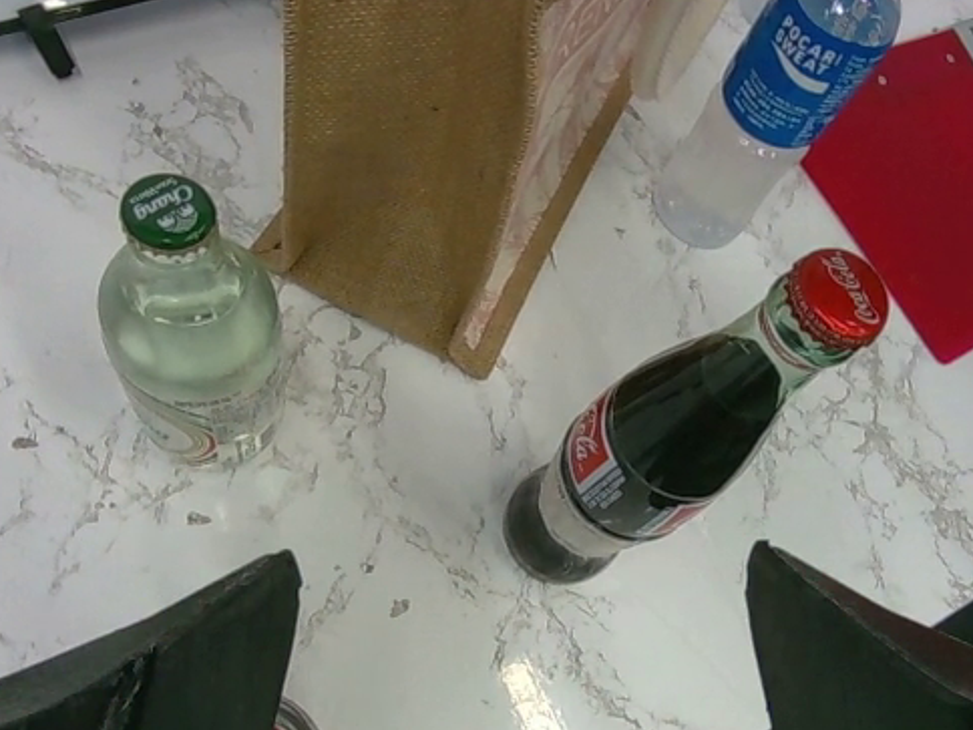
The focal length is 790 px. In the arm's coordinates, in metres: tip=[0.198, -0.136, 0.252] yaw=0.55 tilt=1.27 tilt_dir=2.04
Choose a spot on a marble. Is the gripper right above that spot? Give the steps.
Marble: pixel (465, 688)
Where the gripper would land: (391, 697)
Offset right in the image ~ 0.035 m
Offset up in the image ~ 0.005 m
Image right, in the arm's axes = (cos(yaw), sin(yaw)) = (cos(0.55), sin(0.55)) = (0.853, 0.523)
Image up, in the arm's axes = (-sin(yaw), cos(yaw)) = (-0.523, 0.853)
Move = offset right * image right + offset up * image up = 0.035 * (0.853, 0.523) + 0.005 * (-0.523, 0.853) = (0.027, 0.023) m
Target = tip + move = (0.198, -0.136) + (0.027, 0.023) = (0.225, -0.113) m
Length of the move = sqrt(0.027**2 + 0.023**2) = 0.035 m
Lined up (within 0.02 m)? 0.035 >= 0.02, so no
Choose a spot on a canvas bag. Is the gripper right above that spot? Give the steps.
Canvas bag: pixel (451, 111)
Where the gripper would land: (391, 697)
Offset right in the image ~ -0.006 m, after correcting for the viewing angle (in raw pixels, the point is right of the landing spot)
Offset up in the image ~ 0.202 m
Image right, in the arm's axes = (cos(yaw), sin(yaw)) = (cos(0.55), sin(0.55)) = (0.853, 0.523)
Image up, in the arm's axes = (-sin(yaw), cos(yaw)) = (-0.523, 0.853)
Move = offset right * image right + offset up * image up = -0.006 * (0.853, 0.523) + 0.202 * (-0.523, 0.853) = (-0.111, 0.169) m
Target = tip + move = (0.198, -0.136) + (-0.111, 0.169) = (0.087, 0.033) m
Length of the move = sqrt((-0.111)**2 + 0.169**2) = 0.202 m
Lined up (within 0.02 m)? 0.202 >= 0.02, so no
